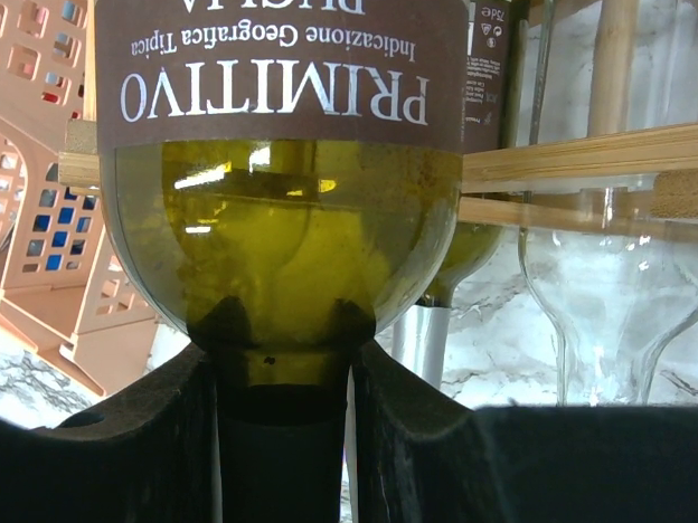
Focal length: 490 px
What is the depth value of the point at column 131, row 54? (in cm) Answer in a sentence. The distance between the lens and the point at column 131, row 54 is 8.6 centimetres.
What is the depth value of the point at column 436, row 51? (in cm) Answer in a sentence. The distance between the lens and the point at column 436, row 51 is 9.6 centimetres.
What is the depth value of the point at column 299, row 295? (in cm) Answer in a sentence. The distance between the lens and the point at column 299, row 295 is 9.3 centimetres.
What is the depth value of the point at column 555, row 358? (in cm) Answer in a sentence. The distance between the lens and the point at column 555, row 358 is 31.8 centimetres.
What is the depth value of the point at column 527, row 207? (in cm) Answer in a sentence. The distance between the lens and the point at column 527, row 207 is 18.5 centimetres.
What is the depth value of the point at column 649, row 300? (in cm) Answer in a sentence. The distance between the lens and the point at column 649, row 300 is 17.3 centimetres.
